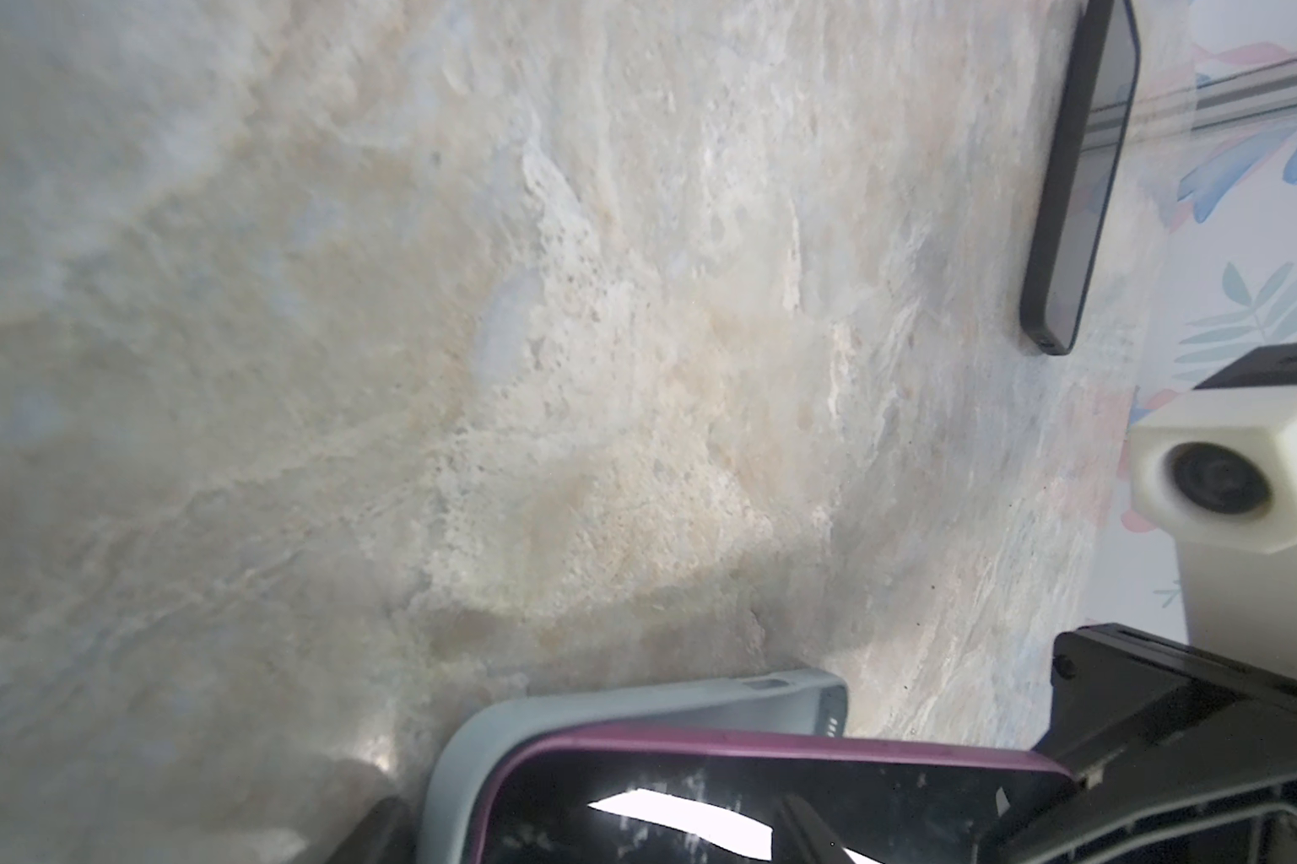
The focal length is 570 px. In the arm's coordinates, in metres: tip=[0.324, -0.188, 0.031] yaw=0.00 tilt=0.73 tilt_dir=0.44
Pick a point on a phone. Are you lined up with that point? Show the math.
Phone: pixel (1102, 73)
Going straight down, the gripper lands at: (570, 817)
Error right in the image ≈ 0.316 m
Error up in the image ≈ 0.205 m
Image right, in the arm's axes = (cos(yaw), sin(yaw)) = (cos(0.00), sin(0.00)) = (1.000, 0.000)
Image up, in the arm's axes = (-sin(yaw), cos(yaw)) = (0.000, 1.000)
Move = error right × image right + error up × image up = 0.316 × (1.000, 0.000) + 0.205 × (0.000, 1.000) = (0.316, 0.205) m
Target = tip + move = (0.324, -0.188) + (0.316, 0.205) = (0.640, 0.017) m
Length of the move = √(0.316² + 0.205²) = 0.377 m
Lined up (within 0.02 m)? 0.377 ≥ 0.02, so no
